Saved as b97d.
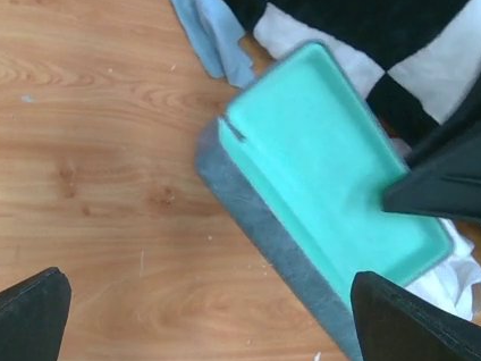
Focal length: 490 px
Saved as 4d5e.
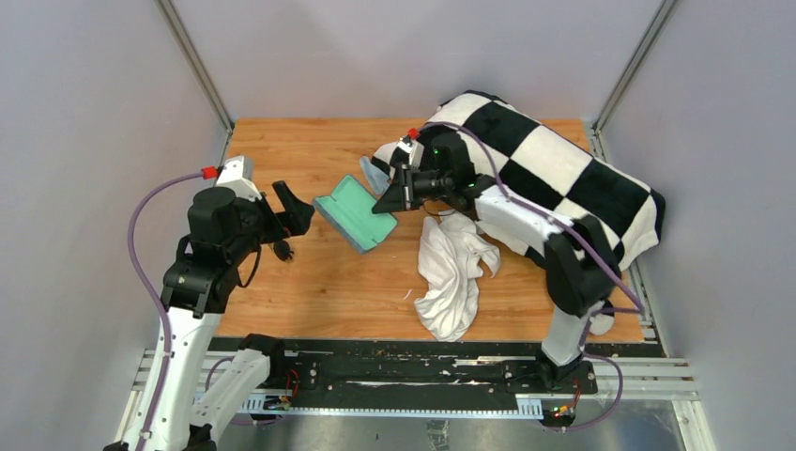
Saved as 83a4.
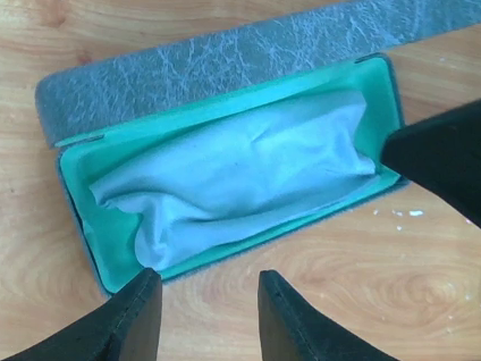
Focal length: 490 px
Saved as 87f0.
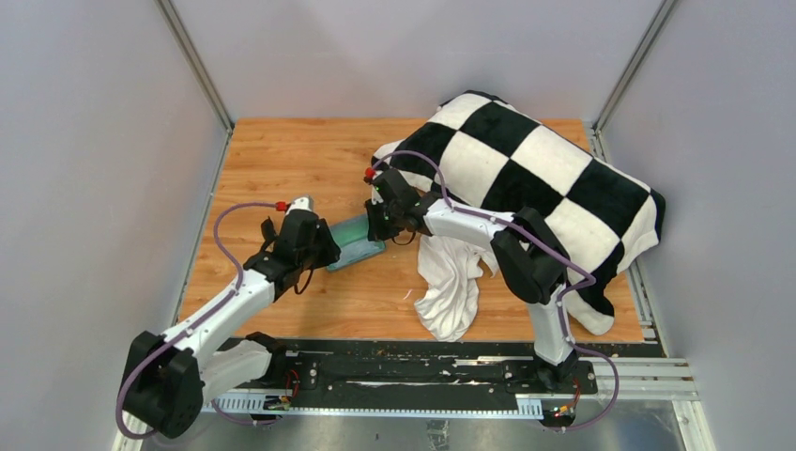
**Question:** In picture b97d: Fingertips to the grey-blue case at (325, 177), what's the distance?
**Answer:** 156 millimetres

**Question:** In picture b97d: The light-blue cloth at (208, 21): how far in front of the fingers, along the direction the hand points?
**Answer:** 379 millimetres

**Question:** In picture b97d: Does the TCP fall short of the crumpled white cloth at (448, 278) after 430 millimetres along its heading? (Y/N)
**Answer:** N

